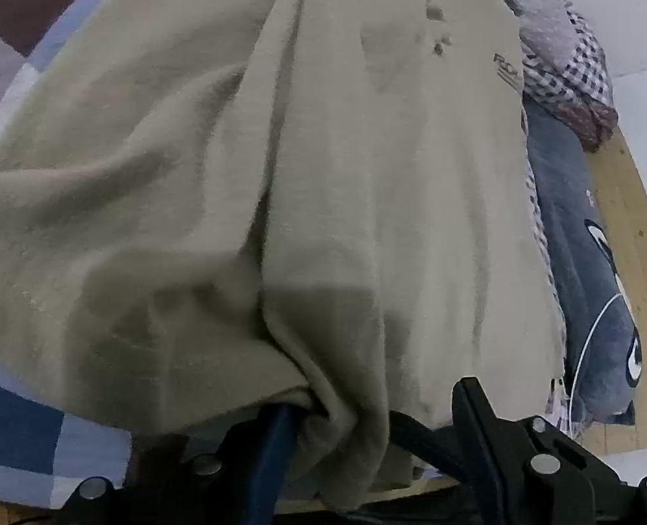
1. How far off is the spot at pixel (105, 207) from whoever took this picture (inches)? Answer in JSON.
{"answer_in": 2.9}
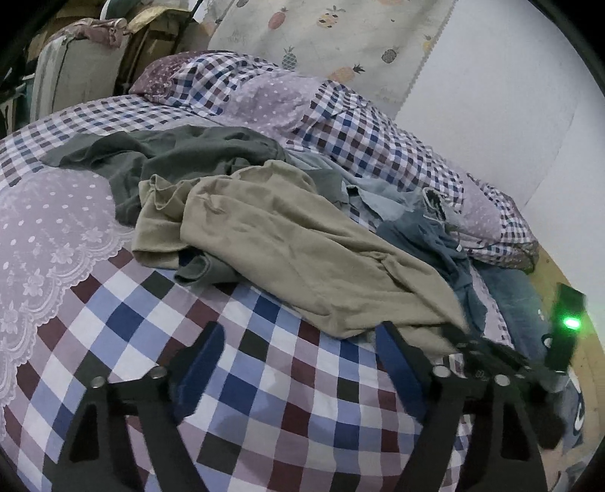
2. How far off is the spot at pixel (242, 379) from whoever took this picture (inches)? Answer in JSON.
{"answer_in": 6.0}
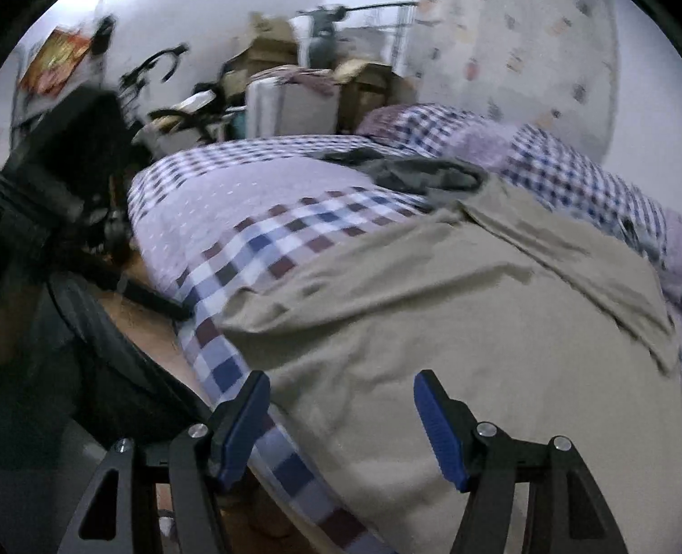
3. How far off is the spot at pixel (555, 233) from whoever took this picture (inches)? Answer in JSON.
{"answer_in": 15.6}
